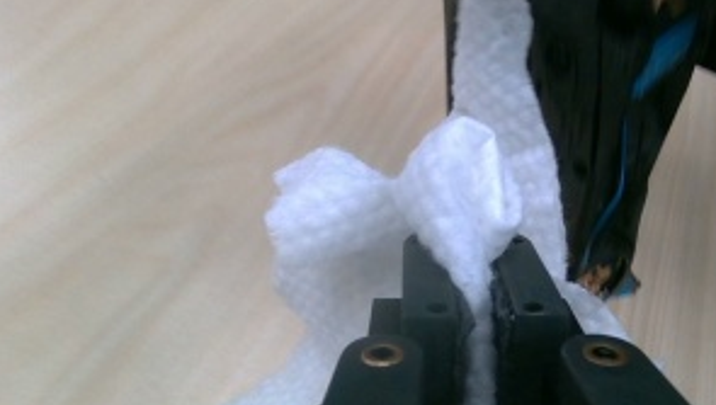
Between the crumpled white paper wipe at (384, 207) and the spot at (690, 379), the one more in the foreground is the crumpled white paper wipe at (384, 207).
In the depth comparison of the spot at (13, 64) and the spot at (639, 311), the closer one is the spot at (639, 311).
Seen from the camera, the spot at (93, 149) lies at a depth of 0.228 m.
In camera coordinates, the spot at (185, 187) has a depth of 0.222 m.
